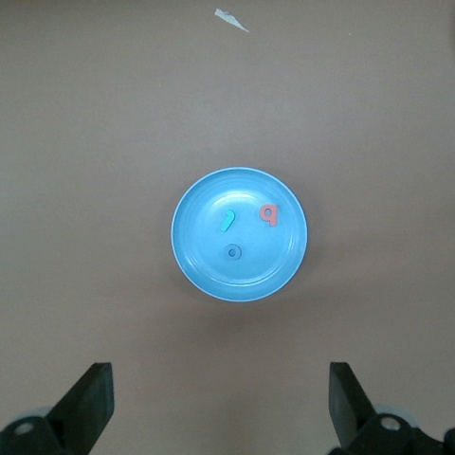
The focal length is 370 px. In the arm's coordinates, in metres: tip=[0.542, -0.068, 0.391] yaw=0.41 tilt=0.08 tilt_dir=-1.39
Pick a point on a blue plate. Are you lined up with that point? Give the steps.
Blue plate: at (239, 229)
Going straight down, the gripper lands at: (243, 230)
Error right in the image ≈ -0.006 m
Error up in the image ≈ 0.001 m
Image right, in the arm's axes = (cos(yaw), sin(yaw)) = (cos(0.41), sin(0.41)) = (0.917, 0.399)
Image up, in the arm's axes = (-sin(yaw), cos(yaw)) = (-0.399, 0.917)
Move = error right × image right + error up × image up = -0.006 × (0.917, 0.399) + 0.001 × (-0.399, 0.917) = (-0.006, -0.001) m
New position = tip + move = (0.542, -0.068) + (-0.006, -0.001) = (0.536, -0.069) m
Length of the move = √((-0.006)² + (-0.001)²) = 0.006 m
Lined up (within 0.02 m)? 0.006 < 0.02, so yes
